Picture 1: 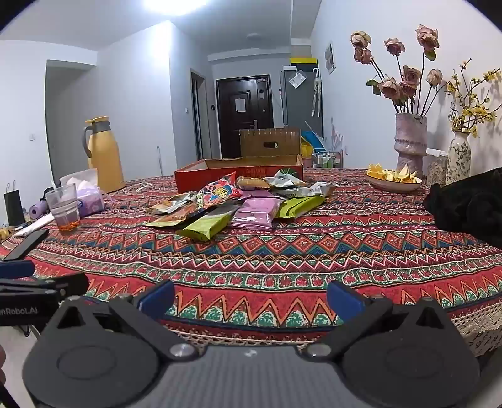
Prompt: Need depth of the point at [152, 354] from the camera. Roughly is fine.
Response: 5 centimeters

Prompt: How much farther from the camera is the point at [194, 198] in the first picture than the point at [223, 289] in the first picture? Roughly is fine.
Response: 29 centimeters

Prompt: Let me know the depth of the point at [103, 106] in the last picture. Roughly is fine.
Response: 265 centimeters

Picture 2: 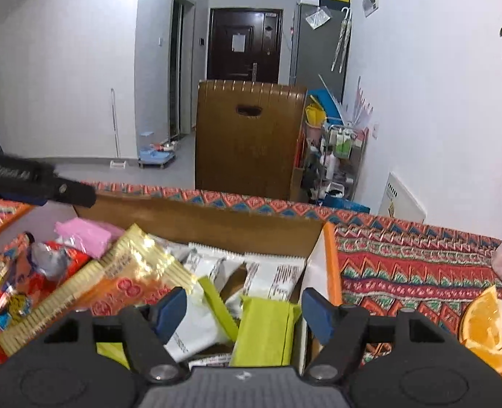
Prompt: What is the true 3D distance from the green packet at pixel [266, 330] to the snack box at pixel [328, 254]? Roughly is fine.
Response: 8 centimeters

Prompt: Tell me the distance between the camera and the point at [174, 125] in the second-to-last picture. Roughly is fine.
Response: 280 centimeters

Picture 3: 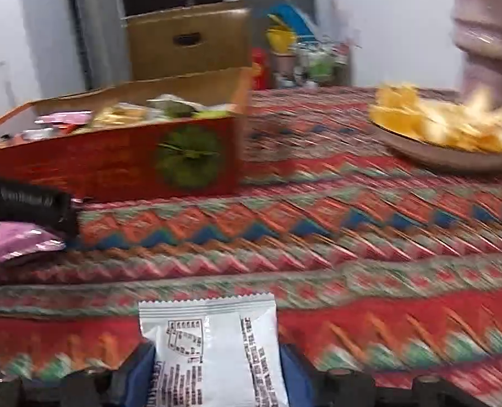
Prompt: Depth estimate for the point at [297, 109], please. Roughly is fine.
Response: 56 centimeters

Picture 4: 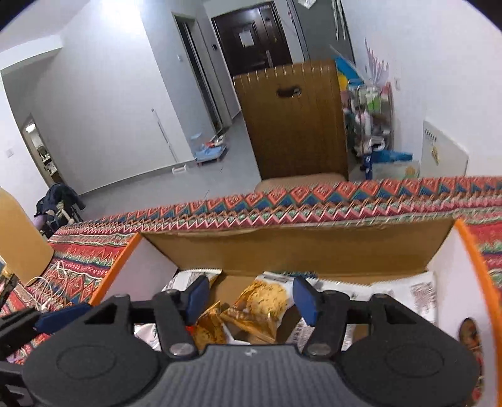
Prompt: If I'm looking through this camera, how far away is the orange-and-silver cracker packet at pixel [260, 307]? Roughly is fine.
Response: 18 centimeters

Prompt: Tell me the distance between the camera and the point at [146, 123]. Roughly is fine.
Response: 233 centimeters

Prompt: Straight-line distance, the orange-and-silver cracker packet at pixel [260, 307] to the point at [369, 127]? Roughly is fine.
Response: 174 centimeters

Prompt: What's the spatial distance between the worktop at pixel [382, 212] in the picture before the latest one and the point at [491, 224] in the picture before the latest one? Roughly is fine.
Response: 9 centimeters

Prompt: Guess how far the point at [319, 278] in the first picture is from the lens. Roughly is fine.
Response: 25 centimeters

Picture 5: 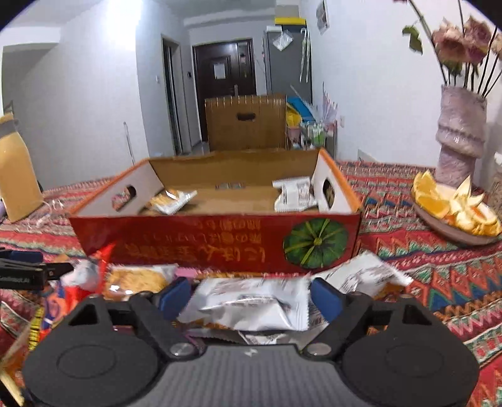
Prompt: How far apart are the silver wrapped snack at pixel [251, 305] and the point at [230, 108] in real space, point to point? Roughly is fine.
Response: 108 centimeters

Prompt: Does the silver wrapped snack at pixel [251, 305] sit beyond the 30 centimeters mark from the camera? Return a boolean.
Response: False

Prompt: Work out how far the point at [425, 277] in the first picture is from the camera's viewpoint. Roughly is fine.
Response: 22 centimeters

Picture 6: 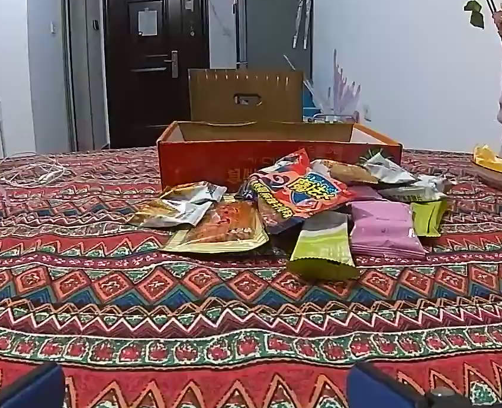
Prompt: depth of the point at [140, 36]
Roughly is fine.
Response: 467 centimeters

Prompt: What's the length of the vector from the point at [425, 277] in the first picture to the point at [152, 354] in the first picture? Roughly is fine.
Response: 29 centimeters

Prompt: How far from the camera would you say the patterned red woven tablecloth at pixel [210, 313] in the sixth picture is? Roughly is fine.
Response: 29 centimeters

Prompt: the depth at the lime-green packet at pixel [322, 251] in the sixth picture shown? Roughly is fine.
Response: 36 centimeters

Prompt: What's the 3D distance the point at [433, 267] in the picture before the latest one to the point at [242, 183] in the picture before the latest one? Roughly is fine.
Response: 33 centimeters

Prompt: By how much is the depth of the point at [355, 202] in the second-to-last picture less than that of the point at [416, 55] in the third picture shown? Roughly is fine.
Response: 93 centimeters

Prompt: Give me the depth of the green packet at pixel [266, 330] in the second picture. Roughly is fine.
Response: 17 centimeters

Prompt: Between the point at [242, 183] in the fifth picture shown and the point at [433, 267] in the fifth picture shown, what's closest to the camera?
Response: The point at [433, 267] in the fifth picture shown

